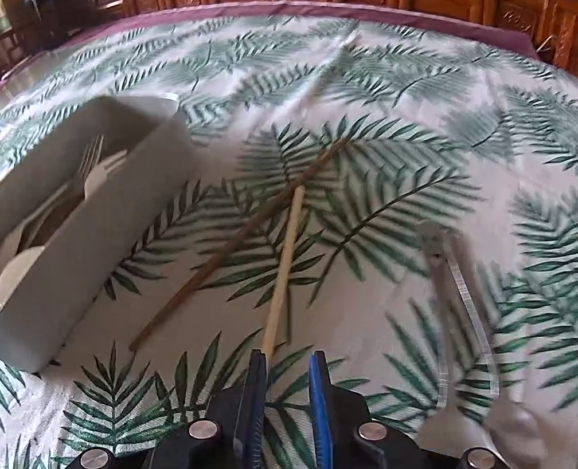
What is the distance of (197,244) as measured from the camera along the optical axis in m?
0.212

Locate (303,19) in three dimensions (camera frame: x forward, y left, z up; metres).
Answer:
(0.494, -0.023, 0.350)

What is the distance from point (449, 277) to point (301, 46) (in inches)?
13.99

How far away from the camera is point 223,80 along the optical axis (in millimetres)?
358

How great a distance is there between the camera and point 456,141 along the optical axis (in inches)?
10.22

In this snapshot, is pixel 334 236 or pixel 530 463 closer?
pixel 530 463

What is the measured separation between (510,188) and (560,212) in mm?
45

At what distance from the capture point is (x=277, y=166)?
0.826 feet

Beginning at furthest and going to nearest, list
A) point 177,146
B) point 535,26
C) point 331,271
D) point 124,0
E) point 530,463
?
1. point 124,0
2. point 535,26
3. point 177,146
4. point 331,271
5. point 530,463

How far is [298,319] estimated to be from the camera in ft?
0.572

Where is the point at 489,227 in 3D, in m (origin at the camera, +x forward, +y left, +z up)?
(0.202, -0.129, 0.008)

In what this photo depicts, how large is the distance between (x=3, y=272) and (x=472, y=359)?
276 millimetres

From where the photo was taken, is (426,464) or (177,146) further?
(177,146)

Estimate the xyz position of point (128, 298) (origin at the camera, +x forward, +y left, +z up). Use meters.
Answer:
(0.191, 0.095, -0.036)

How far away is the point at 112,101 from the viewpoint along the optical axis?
0.853 feet

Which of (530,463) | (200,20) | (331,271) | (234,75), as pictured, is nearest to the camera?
(530,463)

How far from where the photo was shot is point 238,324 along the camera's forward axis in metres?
0.175

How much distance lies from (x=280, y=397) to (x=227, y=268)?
0.080 m

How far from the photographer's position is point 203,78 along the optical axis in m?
0.371

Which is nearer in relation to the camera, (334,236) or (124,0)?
(334,236)

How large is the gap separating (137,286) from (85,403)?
0.250ft

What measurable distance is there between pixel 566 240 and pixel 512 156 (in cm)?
9.0

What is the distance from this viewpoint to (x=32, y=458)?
12.8cm
